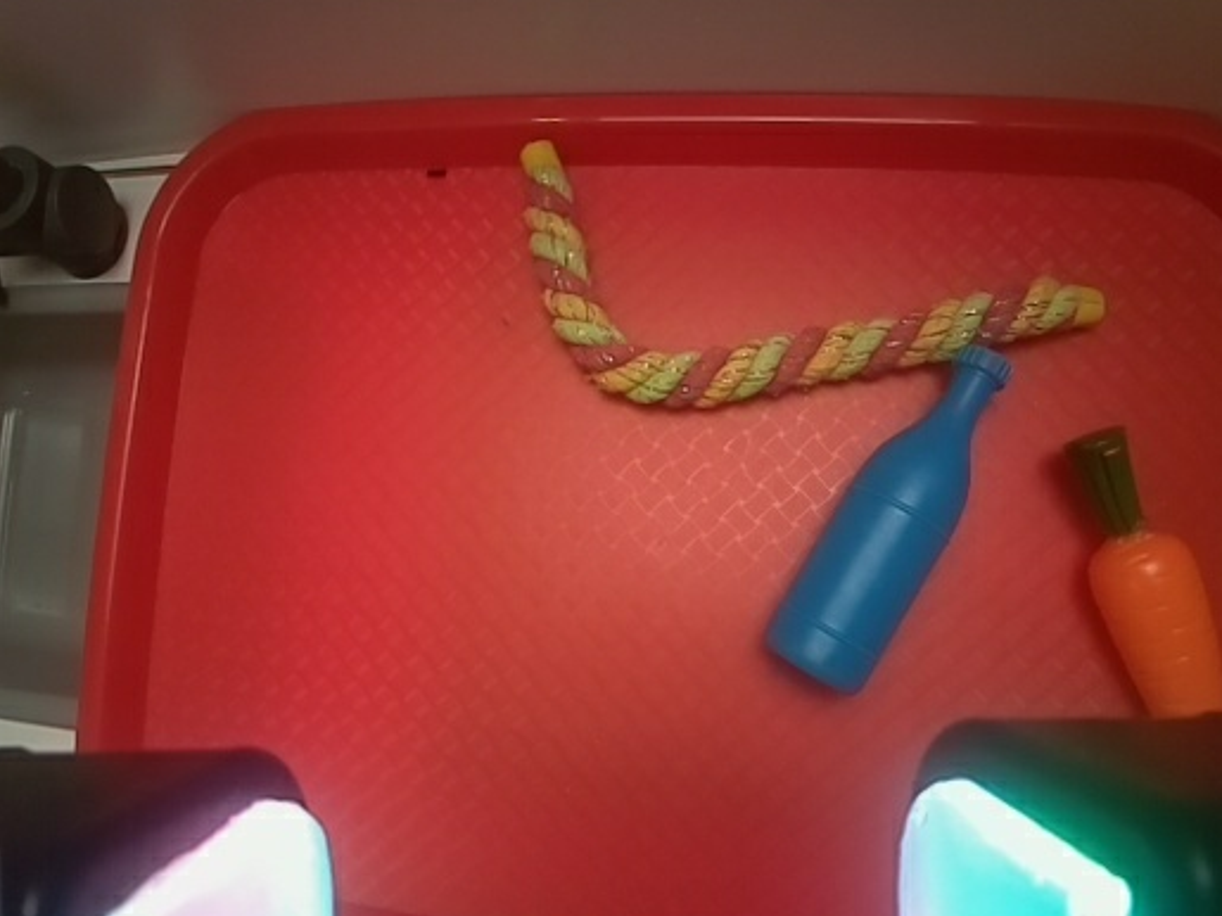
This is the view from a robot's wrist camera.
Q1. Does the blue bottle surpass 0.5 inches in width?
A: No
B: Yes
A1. B

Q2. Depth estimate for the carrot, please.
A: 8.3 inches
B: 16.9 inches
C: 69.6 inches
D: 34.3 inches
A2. A

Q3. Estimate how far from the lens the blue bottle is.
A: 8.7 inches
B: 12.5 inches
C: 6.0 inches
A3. A

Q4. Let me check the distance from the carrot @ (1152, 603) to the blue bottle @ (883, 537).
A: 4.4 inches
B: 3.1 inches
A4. B

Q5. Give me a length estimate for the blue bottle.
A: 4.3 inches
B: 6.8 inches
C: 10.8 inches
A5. A

